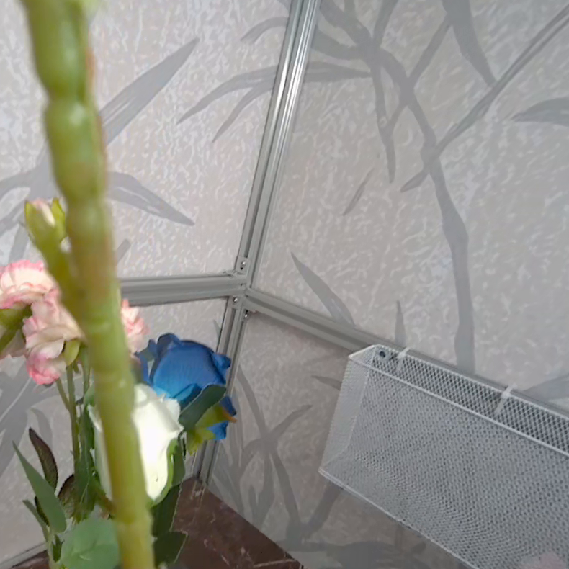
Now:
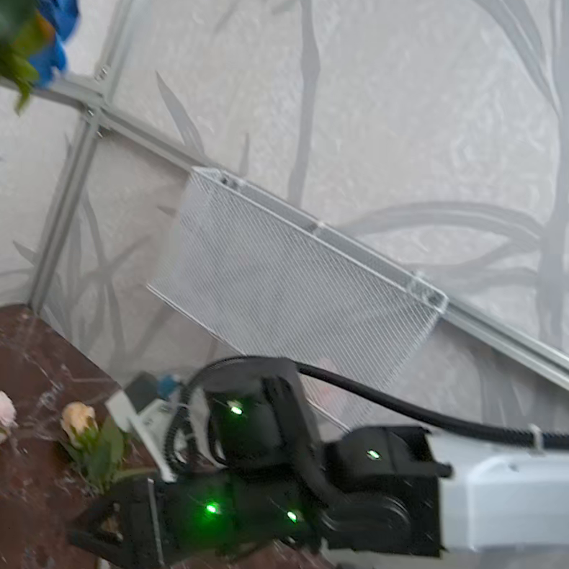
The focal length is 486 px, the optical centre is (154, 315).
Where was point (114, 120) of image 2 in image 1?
[259, 304]
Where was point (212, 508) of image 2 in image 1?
out of view
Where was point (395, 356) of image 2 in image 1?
out of view
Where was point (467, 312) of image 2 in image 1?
out of view
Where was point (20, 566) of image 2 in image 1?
out of view
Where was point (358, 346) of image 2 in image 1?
out of view
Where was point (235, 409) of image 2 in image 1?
moved
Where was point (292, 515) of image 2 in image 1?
out of view
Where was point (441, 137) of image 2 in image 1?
out of view
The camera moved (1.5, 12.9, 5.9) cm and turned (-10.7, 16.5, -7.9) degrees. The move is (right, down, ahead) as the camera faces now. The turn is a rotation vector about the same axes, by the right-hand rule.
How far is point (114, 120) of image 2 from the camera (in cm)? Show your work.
In image 1: (259, 304)
Lens distortion: small, but non-square pixels can throw off triangulation
Depth ≈ 81.0 cm
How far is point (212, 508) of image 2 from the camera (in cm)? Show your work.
In image 1: out of view, so can't triangulate
Depth ≈ 36.9 cm
